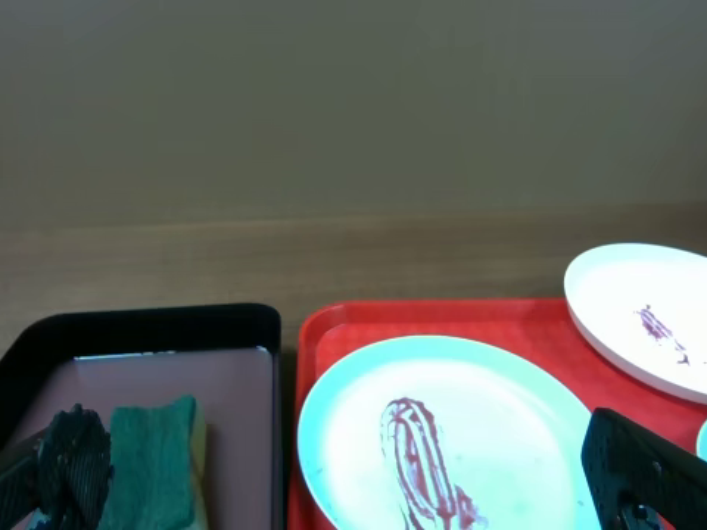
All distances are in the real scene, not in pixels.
Judging from the image, how far is pixel <366, 274> from pixel <233, 290>?
=> 0.135m
Judging from the image, how far is pixel <480, 283> from pixel <217, 62>?
=> 0.366m
Judging from the image, how far is pixel <12, 68> from pixel <202, 340>?
=> 0.378m
I need to know which of pixel <202, 340> and pixel <366, 274> is farther from the camera.
=> pixel <366, 274>
distance from camera to pixel <217, 62>?
=> 0.516m
